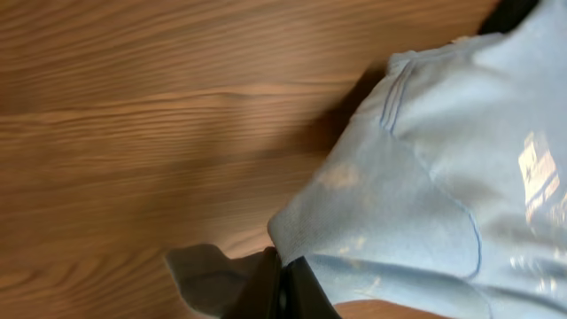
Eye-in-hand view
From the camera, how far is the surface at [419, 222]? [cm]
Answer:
Seen from the camera, the surface at [419, 222] lies at a depth of 25.2 cm.
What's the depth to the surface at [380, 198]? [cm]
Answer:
The camera sees the surface at [380, 198] at a depth of 23.9 cm.
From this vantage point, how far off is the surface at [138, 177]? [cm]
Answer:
The surface at [138, 177] has a depth from the camera of 30.7 cm.
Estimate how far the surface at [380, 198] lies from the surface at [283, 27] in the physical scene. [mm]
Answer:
The segment joining the surface at [283, 27] and the surface at [380, 198] has a length of 205 mm.
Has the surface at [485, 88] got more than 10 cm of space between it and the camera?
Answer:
Yes
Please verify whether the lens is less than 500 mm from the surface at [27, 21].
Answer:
Yes
